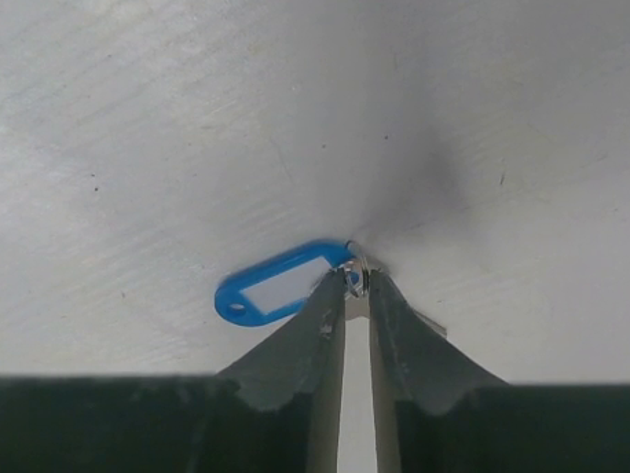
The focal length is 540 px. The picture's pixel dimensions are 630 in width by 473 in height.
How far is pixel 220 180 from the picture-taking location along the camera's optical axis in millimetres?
148

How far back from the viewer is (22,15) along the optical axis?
12.2cm

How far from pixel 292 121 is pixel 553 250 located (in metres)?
0.091

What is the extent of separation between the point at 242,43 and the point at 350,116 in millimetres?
31

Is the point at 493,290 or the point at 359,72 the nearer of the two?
the point at 359,72

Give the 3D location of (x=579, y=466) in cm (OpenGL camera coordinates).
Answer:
(1.5, -1.3, -2.9)

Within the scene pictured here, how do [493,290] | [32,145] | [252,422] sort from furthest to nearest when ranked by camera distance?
[493,290], [32,145], [252,422]

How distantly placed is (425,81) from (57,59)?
0.286ft

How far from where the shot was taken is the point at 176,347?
7.60 inches

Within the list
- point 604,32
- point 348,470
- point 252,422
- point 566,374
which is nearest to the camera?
point 252,422

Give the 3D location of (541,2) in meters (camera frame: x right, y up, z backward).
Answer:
(0.051, 0.053, -0.116)

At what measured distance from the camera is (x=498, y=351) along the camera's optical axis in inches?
7.60

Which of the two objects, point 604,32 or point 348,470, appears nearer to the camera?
point 604,32

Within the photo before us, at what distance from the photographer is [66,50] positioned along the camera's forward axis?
4.98 inches

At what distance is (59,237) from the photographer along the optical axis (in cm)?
16.2

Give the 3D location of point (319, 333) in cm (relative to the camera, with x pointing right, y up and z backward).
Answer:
(0.1, -1.7, -9.8)

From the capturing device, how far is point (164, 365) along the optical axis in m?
0.199

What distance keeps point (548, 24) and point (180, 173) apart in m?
0.100

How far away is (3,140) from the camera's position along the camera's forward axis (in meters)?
0.142

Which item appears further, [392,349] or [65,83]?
[65,83]

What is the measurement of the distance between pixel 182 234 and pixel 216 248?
0.011 metres

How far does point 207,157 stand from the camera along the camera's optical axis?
0.144m

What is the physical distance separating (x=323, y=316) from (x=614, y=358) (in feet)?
0.479
